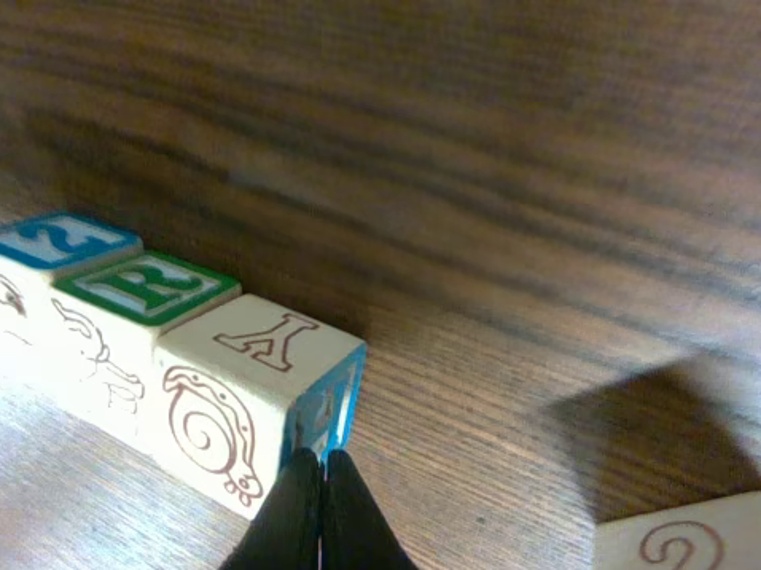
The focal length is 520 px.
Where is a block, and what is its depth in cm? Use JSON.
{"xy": [255, 376], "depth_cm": 9.1}
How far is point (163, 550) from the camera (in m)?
0.171
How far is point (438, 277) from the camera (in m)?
0.101
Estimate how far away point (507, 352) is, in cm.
10.0
